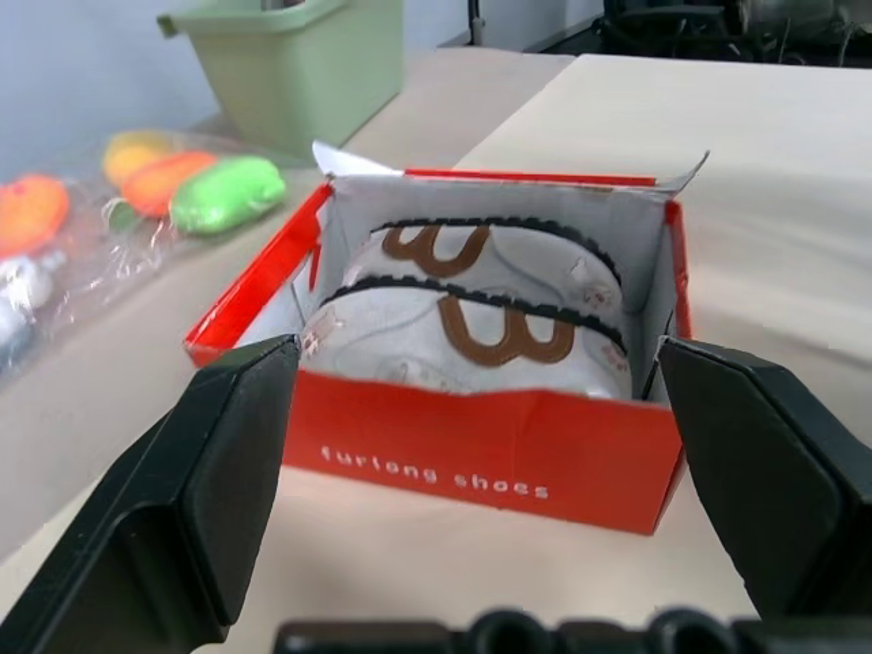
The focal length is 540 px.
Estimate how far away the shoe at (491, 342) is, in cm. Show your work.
Physical size ~ 14.3 cm
Opposite edges: (312, 317), (628, 362)
Apparent size = sqrt((628 - 312)**2 + (362 - 317)**2) = 319 px
Depth = focal length * physical size / apparent size = 540 * 14.3 / 319 = 24.2 cm
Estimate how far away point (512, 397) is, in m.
0.177
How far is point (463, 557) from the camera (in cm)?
21.5
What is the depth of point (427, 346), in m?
0.230
